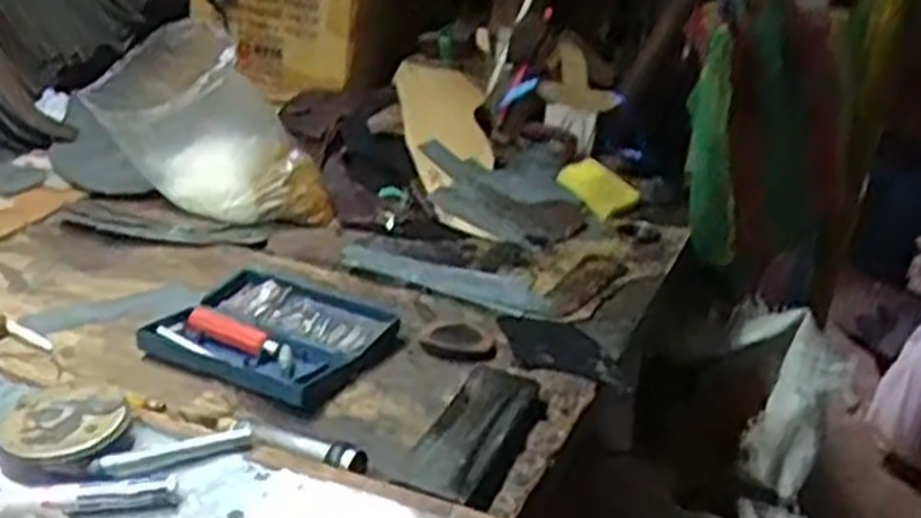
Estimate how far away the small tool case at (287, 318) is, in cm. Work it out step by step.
Edges: (137, 344), (400, 320)
Physical span ≈ 20.1 cm
Apparent span = sqrt((400 - 137)^2 + (344 - 320)^2) = 264 px
Focal length ≈ 980 px
Depth = focal length * physical span / apparent span = 980 * 20.1 / 264 = 74.6 cm
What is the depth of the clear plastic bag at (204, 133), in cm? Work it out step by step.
Edges: (163, 26), (323, 224)
Physical span ≈ 24.2 cm
Apparent span = sqrt((323 - 163)^2 + (224 - 26)^2) = 255 px
Depth = focal length * physical span / apparent span = 980 * 24.2 / 255 = 93.0 cm
